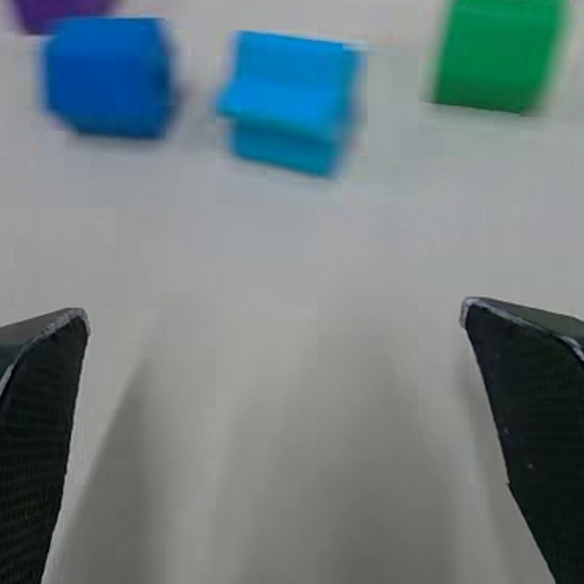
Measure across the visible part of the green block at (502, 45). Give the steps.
Physical size ≈ 2.8 cm
Edge pixels: (443, 37), (554, 53)
Size in the image = √((554 − 443)² + (53 − 37)²) = 112 px
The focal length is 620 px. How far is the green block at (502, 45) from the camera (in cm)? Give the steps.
Depth = focal length × physical size ÷ size in the image = 620 × 2.8 ÷ 112 = 15.5 cm
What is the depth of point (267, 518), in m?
0.107
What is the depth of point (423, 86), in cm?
18.6
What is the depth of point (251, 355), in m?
0.129
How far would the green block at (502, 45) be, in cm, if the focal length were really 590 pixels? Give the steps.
Depth = focal length × physical size ÷ size in the image = 590 × 2.8 ÷ 112 = 14.8 cm
